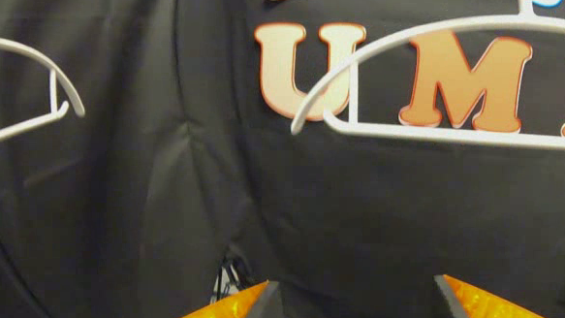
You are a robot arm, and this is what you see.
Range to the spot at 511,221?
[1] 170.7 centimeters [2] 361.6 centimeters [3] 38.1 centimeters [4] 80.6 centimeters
4
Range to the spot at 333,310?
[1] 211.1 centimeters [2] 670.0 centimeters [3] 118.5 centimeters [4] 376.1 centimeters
3
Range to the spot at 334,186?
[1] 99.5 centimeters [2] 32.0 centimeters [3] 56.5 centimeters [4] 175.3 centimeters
1
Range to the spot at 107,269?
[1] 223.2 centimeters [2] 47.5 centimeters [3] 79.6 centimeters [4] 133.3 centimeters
3
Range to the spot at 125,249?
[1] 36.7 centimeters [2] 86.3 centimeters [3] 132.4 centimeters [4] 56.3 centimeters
2
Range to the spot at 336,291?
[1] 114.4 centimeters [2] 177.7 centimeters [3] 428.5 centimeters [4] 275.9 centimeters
1
